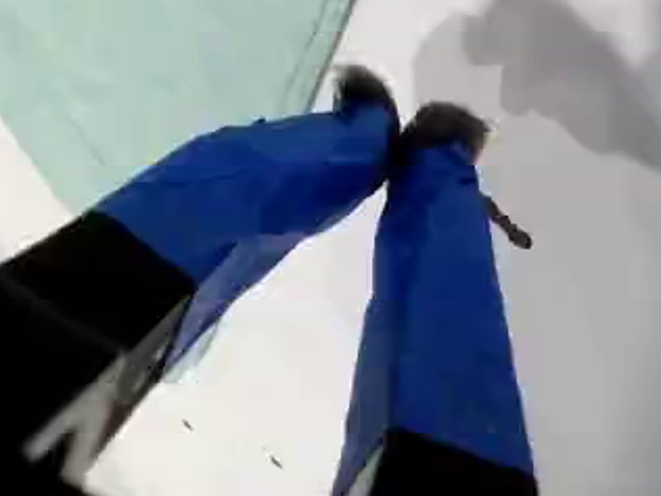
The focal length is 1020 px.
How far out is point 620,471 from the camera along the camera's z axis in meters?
0.171

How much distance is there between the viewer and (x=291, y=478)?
0.254 m

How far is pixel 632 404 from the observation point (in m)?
0.166

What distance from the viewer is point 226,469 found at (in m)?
0.277

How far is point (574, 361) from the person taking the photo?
0.174 metres

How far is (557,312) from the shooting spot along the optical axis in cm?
17.5

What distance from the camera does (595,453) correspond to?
0.174 meters

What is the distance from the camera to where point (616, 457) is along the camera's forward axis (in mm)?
171
